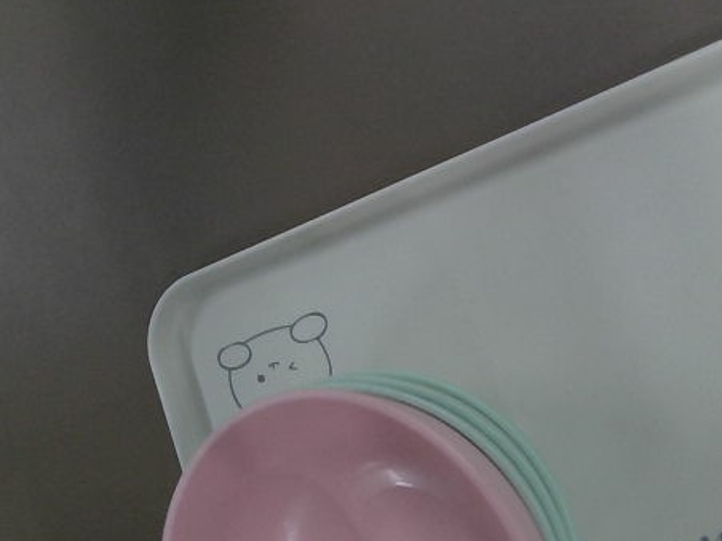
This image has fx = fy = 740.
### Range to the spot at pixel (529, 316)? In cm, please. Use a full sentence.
The distance between the lens and the spot at pixel (529, 316) is 29.5 centimeters.

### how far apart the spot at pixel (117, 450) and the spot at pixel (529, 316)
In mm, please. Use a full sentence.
The spot at pixel (117, 450) and the spot at pixel (529, 316) sit about 220 millimeters from each other.

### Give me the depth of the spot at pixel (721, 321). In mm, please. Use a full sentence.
The distance from the camera to the spot at pixel (721, 321) is 268 millimeters.

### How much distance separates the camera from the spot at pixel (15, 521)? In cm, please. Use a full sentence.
The range from the camera to the spot at pixel (15, 521) is 39.9 centimeters.

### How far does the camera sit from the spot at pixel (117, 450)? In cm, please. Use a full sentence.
The spot at pixel (117, 450) appears at a camera distance of 37.4 centimeters.

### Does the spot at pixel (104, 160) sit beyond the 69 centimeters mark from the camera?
no

